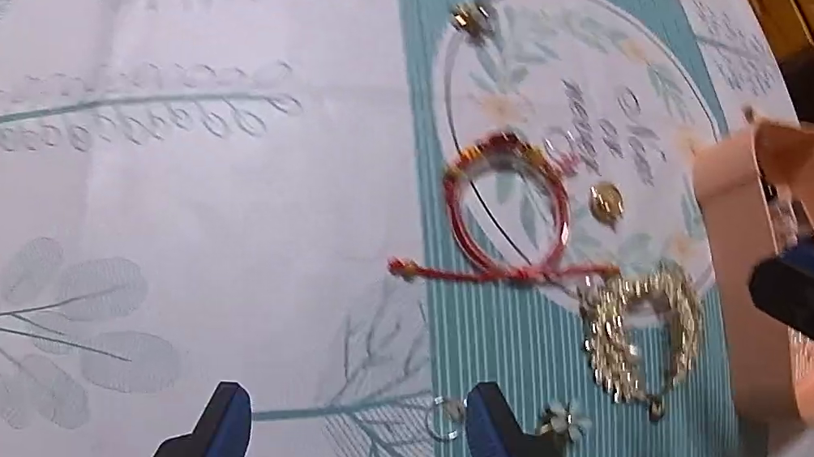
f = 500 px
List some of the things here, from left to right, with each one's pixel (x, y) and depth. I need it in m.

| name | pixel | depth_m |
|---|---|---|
| silver ring | [452, 410] | 0.188 |
| red braided bracelet | [504, 148] | 0.211 |
| silver ring | [559, 152] | 0.223 |
| round gold pendant | [606, 201] | 0.219 |

